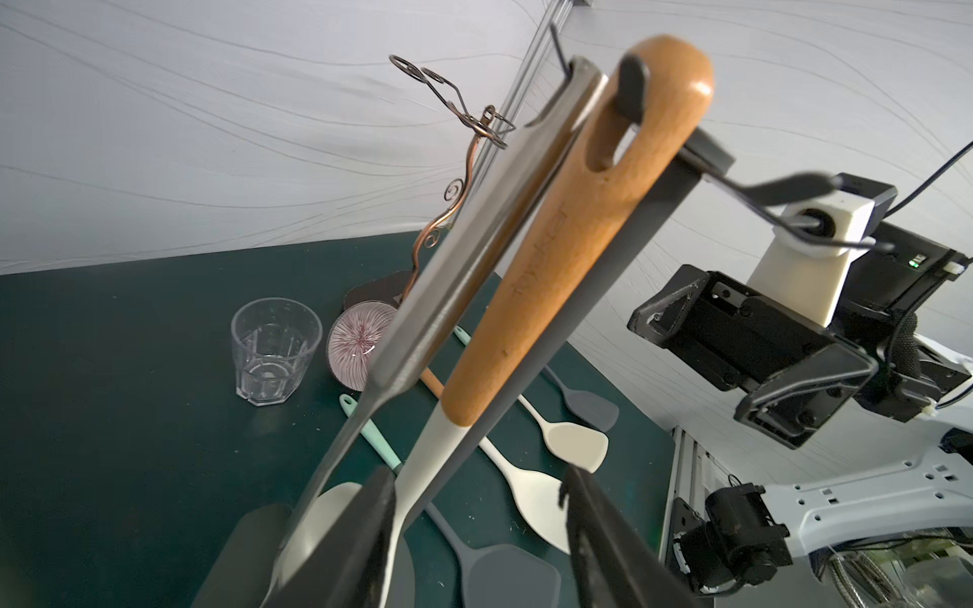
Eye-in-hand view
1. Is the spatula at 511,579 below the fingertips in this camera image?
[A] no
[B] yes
[B] yes
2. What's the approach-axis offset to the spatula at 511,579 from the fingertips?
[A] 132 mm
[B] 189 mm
[A] 132 mm
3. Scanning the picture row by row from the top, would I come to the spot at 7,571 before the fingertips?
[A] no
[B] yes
[A] no
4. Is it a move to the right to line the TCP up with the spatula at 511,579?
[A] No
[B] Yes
[B] Yes
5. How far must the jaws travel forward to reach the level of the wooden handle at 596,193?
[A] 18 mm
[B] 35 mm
[A] 18 mm
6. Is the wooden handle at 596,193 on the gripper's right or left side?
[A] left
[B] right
[B] right
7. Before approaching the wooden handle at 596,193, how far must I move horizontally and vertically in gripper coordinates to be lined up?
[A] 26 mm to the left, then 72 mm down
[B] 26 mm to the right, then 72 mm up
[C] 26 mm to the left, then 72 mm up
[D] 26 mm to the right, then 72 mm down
[B] 26 mm to the right, then 72 mm up
